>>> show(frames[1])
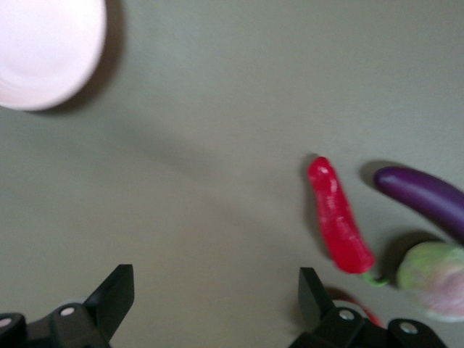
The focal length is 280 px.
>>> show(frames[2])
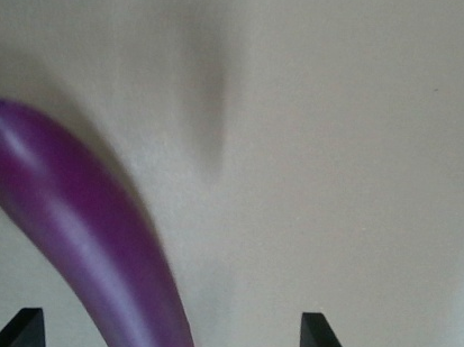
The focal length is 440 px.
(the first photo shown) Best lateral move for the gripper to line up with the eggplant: right.
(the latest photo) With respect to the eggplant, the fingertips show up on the right side of the frame.
